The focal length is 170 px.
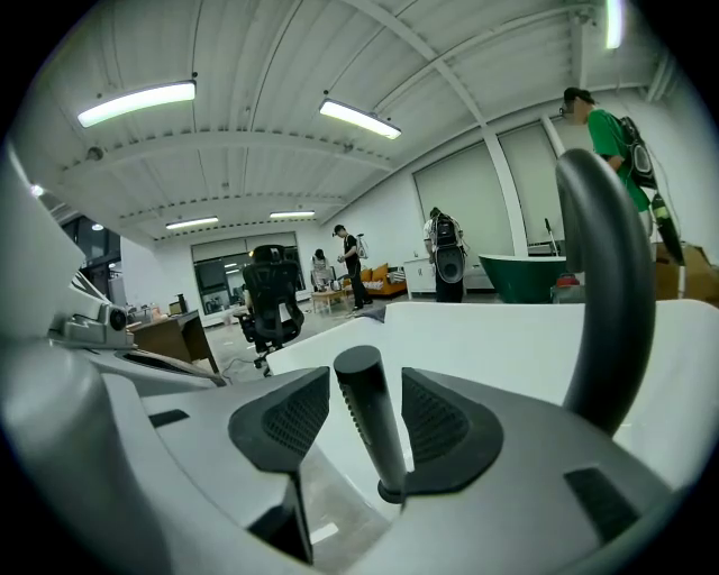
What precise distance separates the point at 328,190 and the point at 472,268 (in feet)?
12.80

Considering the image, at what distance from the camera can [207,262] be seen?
13.541 ft

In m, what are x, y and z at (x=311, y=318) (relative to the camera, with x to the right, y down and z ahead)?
(-1.022, 0.656, 3.353)

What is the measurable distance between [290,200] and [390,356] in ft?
14.68

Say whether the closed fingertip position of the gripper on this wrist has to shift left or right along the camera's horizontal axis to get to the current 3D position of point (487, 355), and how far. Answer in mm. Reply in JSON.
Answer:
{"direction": "right", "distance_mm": 529}

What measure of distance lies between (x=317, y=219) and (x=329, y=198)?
919 mm

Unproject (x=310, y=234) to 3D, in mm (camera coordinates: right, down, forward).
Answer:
(-1591, -1616, 5029)

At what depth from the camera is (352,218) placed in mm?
4980

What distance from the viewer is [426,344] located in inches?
31.22

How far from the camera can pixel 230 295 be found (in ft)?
14.70

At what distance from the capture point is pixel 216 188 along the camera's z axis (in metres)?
2.50

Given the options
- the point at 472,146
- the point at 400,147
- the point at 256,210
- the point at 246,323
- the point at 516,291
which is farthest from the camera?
the point at 256,210

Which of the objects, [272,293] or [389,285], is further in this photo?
[389,285]

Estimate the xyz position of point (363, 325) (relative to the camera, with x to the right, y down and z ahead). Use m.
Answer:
(0.007, 0.189, 0.812)

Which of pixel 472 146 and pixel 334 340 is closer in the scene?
pixel 334 340

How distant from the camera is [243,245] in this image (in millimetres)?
4647

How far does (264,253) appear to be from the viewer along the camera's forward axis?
1313 millimetres

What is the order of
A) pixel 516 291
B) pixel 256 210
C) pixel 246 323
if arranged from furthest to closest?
1. pixel 256 210
2. pixel 516 291
3. pixel 246 323

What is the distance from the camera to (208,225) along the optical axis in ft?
12.04

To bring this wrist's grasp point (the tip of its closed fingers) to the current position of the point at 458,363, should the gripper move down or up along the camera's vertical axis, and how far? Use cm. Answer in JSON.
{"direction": "down", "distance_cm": 29.6}

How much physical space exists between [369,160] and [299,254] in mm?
3253

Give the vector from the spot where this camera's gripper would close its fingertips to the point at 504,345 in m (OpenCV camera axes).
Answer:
(0.579, 0.184, 0.436)

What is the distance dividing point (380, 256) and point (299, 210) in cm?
254.9

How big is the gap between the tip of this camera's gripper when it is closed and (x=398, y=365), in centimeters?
83.4

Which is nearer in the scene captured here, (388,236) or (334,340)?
(334,340)

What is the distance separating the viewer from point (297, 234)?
4.89 meters

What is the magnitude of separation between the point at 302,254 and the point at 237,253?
2.12m
